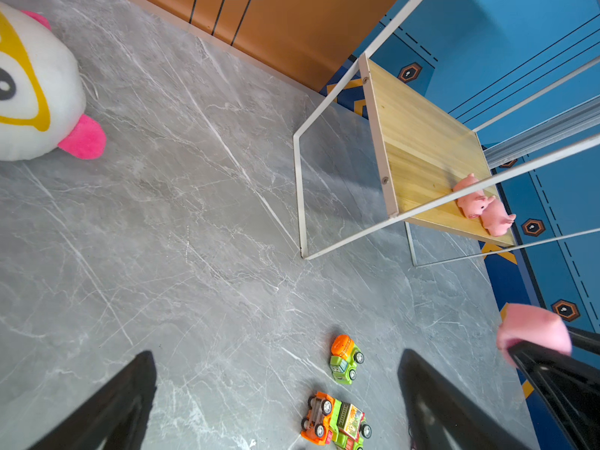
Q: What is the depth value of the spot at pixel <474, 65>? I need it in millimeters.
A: It's about 539 mm away.
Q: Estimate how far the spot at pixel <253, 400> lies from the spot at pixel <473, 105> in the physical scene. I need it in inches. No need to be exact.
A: Somewhere around 29 in.
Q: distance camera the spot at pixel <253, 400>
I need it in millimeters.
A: About 276 mm from the camera.
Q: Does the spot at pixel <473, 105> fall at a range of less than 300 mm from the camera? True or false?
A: false
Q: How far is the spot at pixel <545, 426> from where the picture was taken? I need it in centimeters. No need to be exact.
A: About 65 cm.
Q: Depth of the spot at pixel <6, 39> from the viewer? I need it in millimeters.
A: Roughly 164 mm from the viewpoint.
